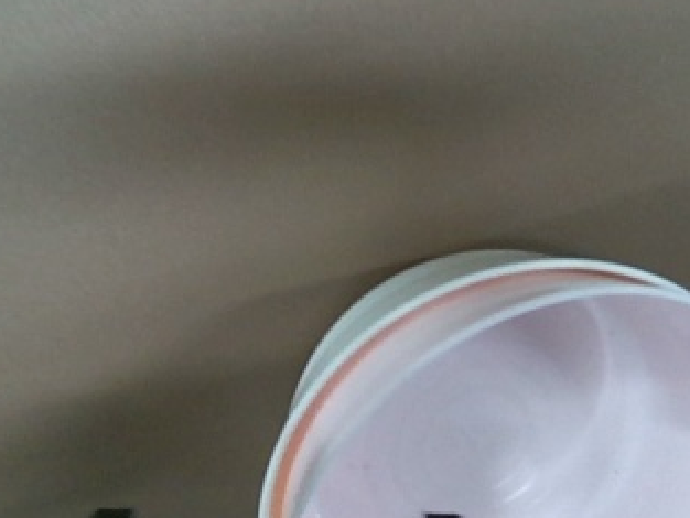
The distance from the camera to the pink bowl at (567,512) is 9 in.
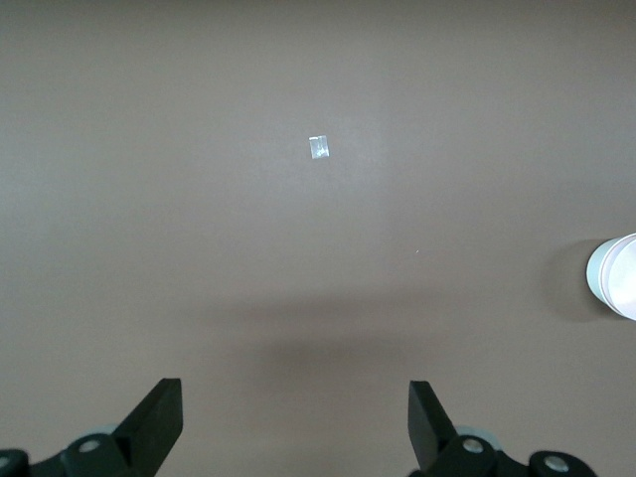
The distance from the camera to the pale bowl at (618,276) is 20 in.
